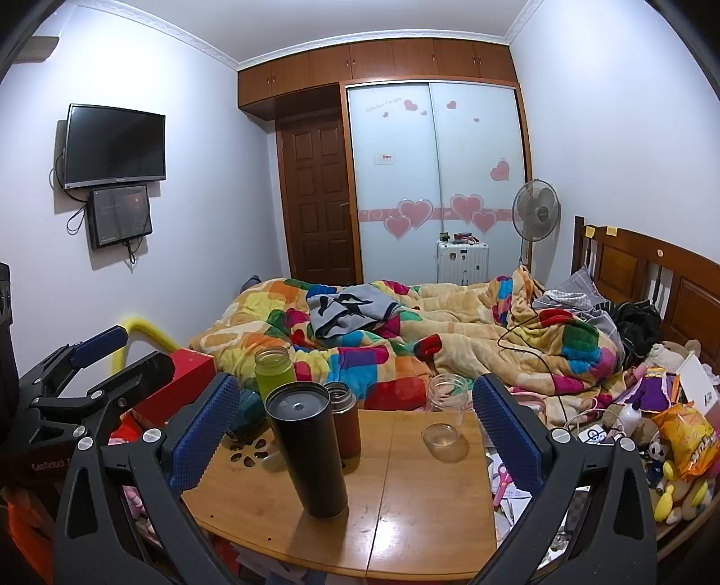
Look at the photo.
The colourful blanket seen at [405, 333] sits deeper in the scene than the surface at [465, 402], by 562 mm.
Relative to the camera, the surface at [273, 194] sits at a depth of 2897 mm.
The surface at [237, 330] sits 898 mm from the camera.
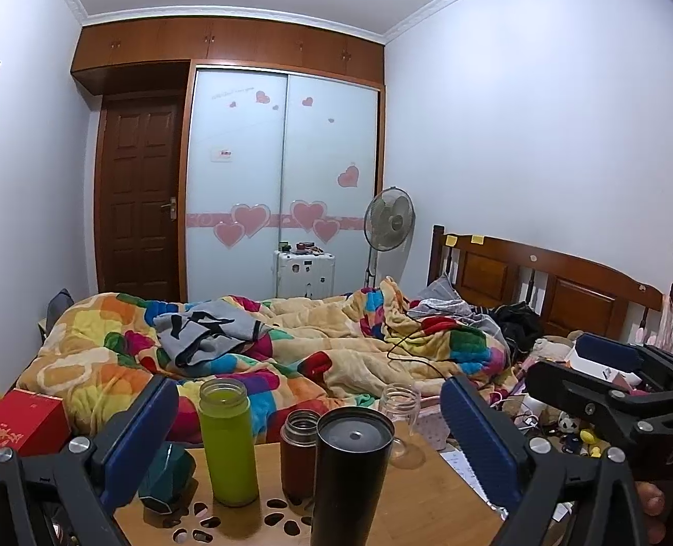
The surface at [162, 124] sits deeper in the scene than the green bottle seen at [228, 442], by 1980 mm.
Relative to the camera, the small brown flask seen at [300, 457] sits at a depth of 341 mm.
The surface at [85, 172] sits 2064 mm from the camera.
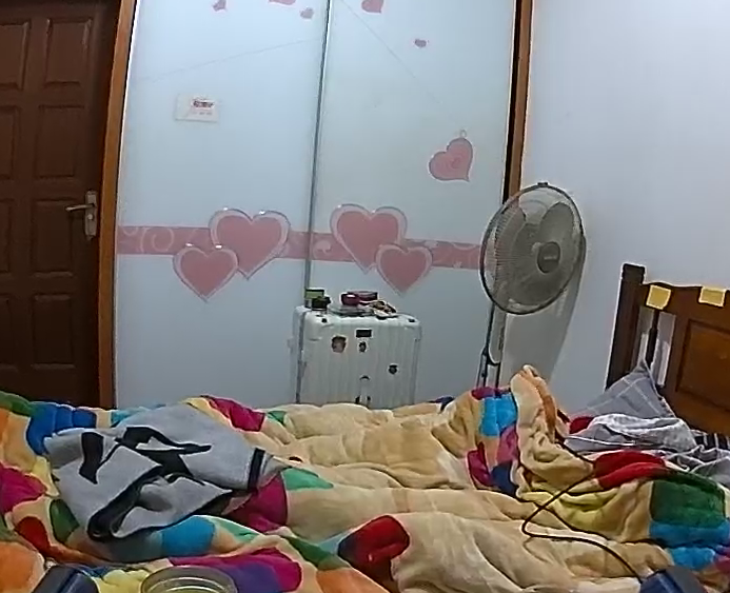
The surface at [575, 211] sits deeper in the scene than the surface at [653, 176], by 273 mm.
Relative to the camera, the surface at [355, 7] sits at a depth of 2290 mm.
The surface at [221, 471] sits 935 mm from the camera.
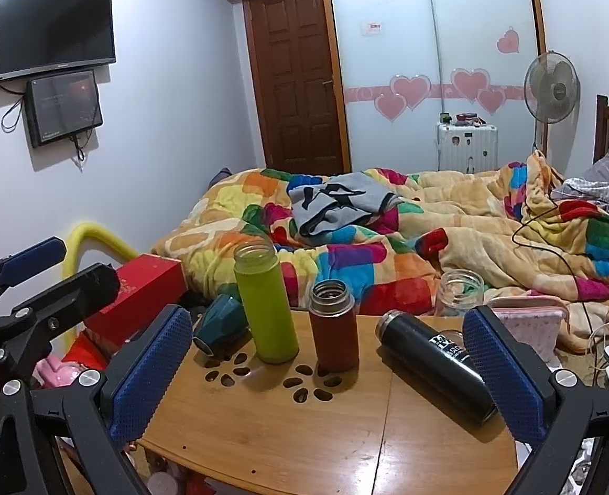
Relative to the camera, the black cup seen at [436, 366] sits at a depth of 354 mm.
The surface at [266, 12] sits 2403 mm from the camera.
